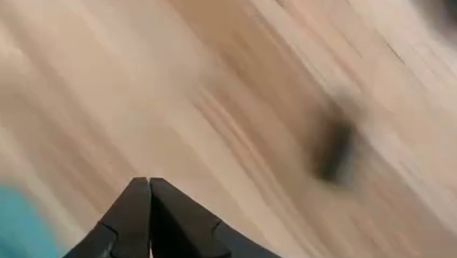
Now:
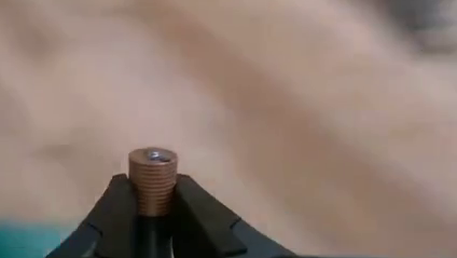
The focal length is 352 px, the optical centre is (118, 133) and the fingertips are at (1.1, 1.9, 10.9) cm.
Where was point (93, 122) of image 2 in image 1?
[42, 61]
